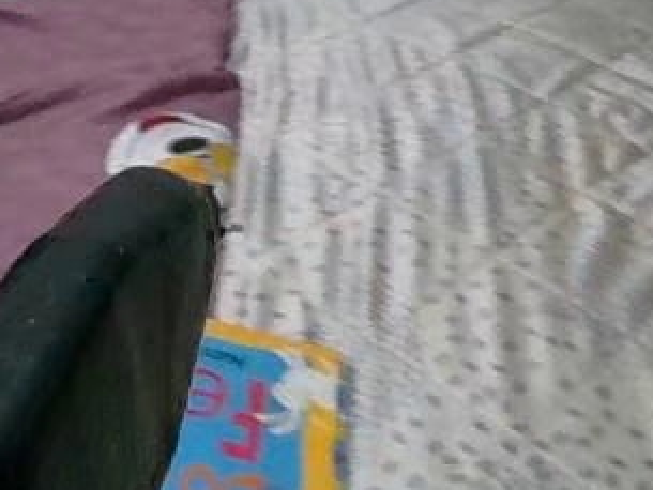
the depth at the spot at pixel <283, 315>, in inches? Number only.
18.6

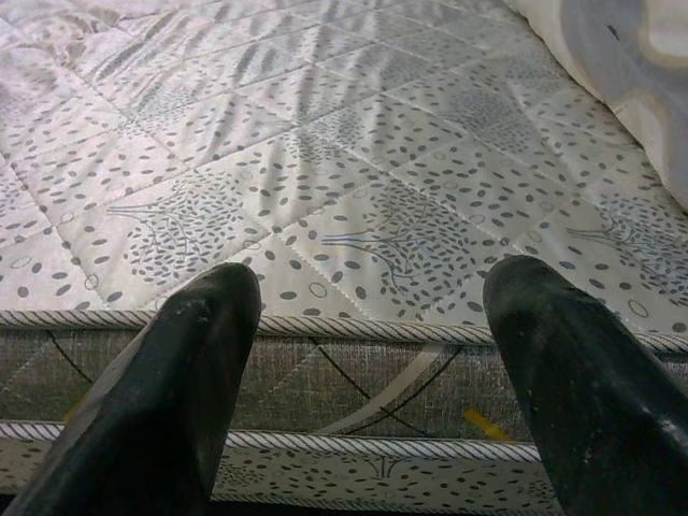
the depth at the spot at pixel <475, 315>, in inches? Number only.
9.1

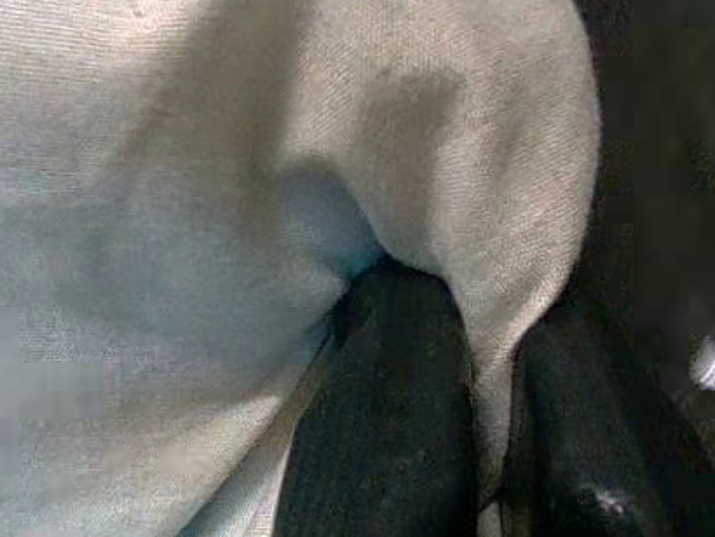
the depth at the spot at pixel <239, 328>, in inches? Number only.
3.2

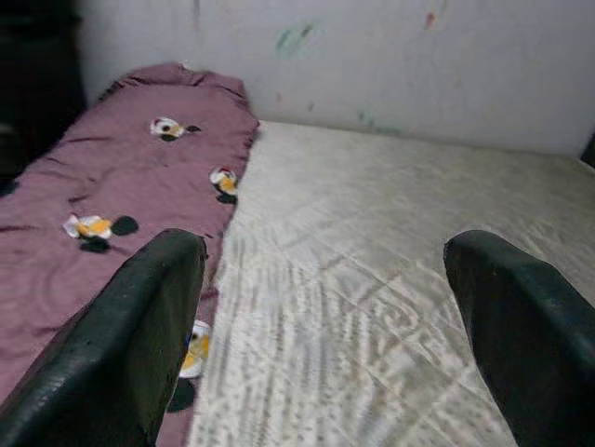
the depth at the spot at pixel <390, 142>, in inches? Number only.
50.3

